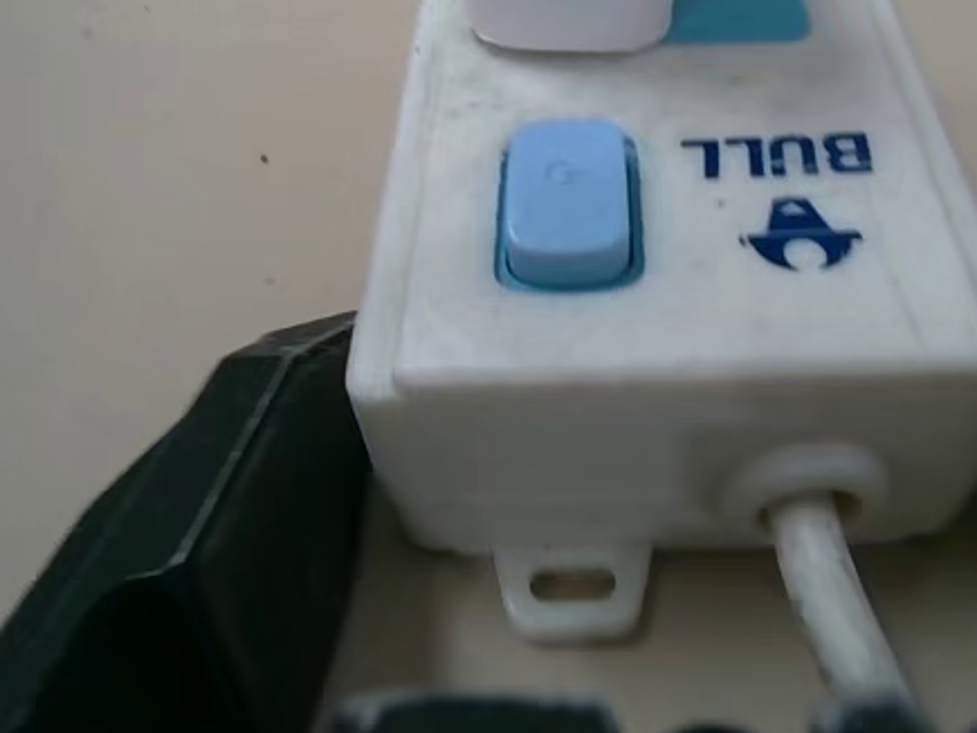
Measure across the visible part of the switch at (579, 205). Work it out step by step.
Physical size ≈ 1.2 cm
Edge pixels: (497, 205), (638, 205)
Size in pixels = 638 - 497 = 141 px
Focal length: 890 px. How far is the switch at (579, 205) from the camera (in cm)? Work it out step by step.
Depth = focal length · physical size / size in pixels = 890 · 1.2 / 141 = 7.6 cm
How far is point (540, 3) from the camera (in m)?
0.091
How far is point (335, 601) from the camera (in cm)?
7.7
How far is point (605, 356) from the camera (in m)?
0.070
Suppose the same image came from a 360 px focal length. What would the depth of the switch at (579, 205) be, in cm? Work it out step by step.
Depth = focal length · physical size / size in pixels = 360 · 1.2 / 141 = 3.1 cm
